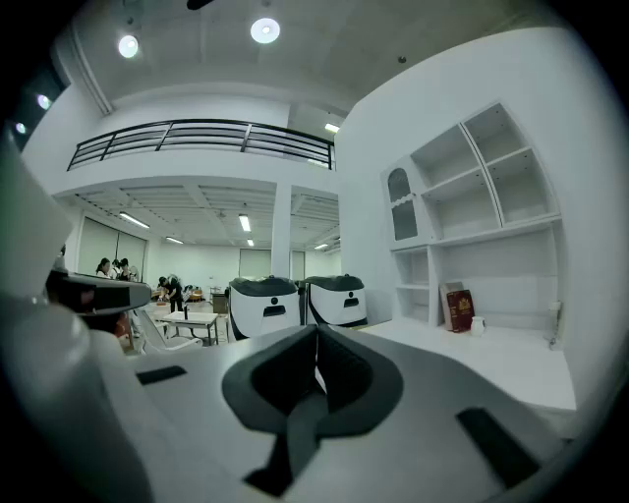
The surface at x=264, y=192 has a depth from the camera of 2.67 m.
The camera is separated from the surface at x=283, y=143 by 2.32 m.
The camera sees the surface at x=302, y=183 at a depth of 2.14 m.
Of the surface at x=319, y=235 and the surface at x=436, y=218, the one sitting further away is the surface at x=319, y=235.
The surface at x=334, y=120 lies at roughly 3.15 m from the camera.
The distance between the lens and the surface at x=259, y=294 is 0.98 m.
